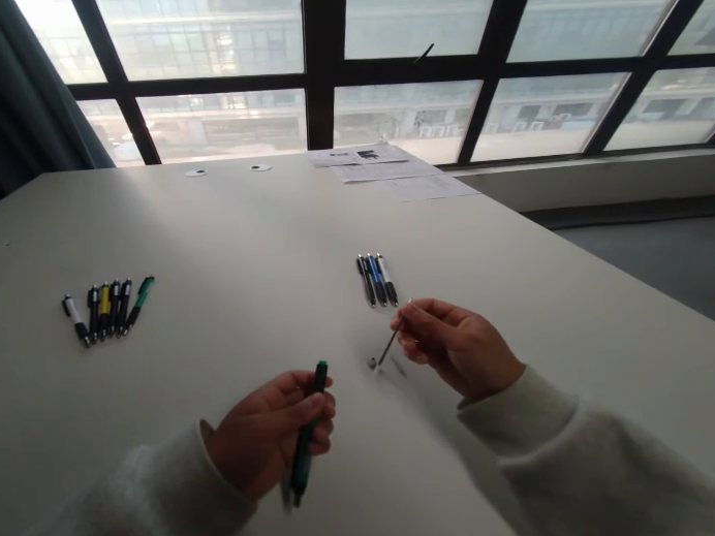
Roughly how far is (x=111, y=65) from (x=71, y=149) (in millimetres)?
448

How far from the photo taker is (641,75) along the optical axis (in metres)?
1.76

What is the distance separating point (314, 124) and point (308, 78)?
237 mm

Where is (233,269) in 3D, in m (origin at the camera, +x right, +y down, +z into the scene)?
(-0.210, 0.004, 0.526)

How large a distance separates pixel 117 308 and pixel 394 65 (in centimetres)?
157.5

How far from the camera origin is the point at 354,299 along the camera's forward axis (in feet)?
1.61

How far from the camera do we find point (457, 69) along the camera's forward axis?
140.9cm

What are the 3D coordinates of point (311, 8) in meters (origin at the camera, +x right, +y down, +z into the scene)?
(-0.157, -1.242, 0.982)

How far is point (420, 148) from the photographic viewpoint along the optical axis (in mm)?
1764

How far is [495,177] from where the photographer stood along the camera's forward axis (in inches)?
73.58

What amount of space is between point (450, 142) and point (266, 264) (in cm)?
163.3

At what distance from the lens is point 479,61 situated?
138.0 cm

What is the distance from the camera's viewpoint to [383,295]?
1.640 ft

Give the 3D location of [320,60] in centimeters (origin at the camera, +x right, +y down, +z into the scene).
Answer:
(-13.7, -108.4, 112.3)

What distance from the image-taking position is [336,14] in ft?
3.36

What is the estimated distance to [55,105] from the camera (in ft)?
2.85

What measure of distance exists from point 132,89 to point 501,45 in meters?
1.59
